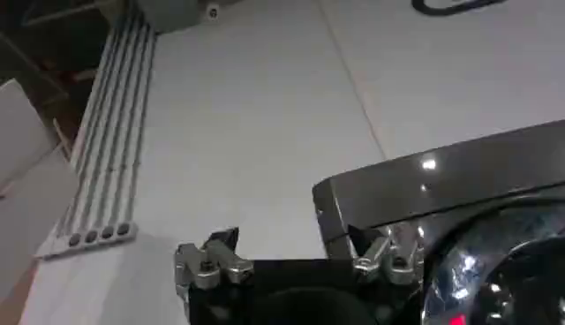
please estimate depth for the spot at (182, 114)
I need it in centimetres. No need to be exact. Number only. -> 208
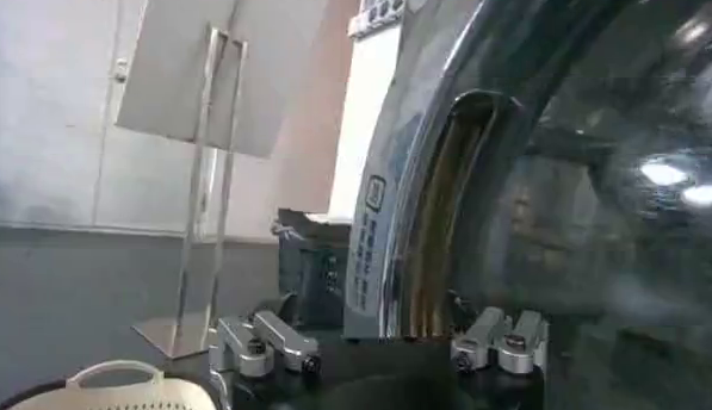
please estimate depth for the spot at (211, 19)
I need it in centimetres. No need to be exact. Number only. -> 126
